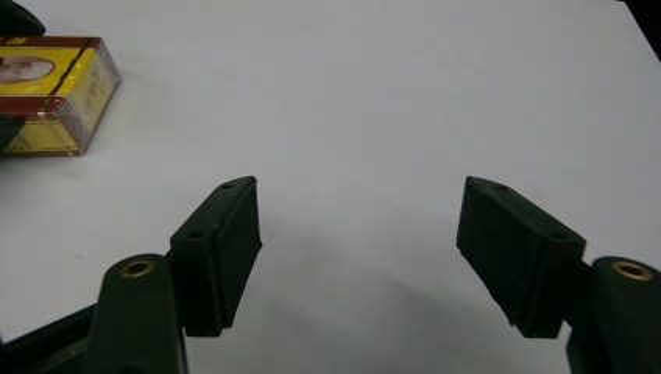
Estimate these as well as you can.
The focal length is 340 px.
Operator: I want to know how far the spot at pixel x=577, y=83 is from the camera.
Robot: Depth: 0.204 meters.
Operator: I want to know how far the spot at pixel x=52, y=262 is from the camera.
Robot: Depth: 0.116 meters.
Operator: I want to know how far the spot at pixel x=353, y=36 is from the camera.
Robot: Depth: 0.222 meters.
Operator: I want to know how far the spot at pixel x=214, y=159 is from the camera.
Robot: Depth: 0.149 meters.
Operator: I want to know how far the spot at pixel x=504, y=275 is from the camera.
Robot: Depth: 0.078 meters.
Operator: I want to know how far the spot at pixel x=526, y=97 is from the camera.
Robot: Depth: 0.192 meters.
